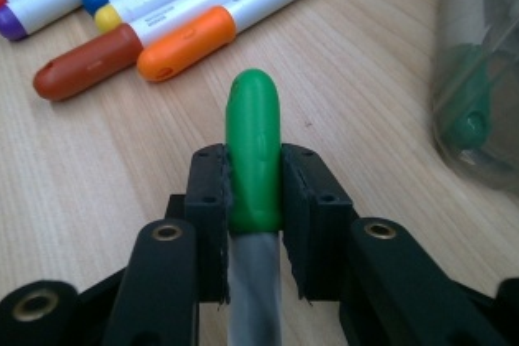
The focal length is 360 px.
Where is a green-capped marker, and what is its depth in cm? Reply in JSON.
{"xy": [254, 142], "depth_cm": 9.7}
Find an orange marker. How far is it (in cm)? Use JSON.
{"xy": [173, 53], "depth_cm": 15.1}
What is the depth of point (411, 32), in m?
0.180
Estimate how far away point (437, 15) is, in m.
0.185
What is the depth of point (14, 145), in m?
0.146
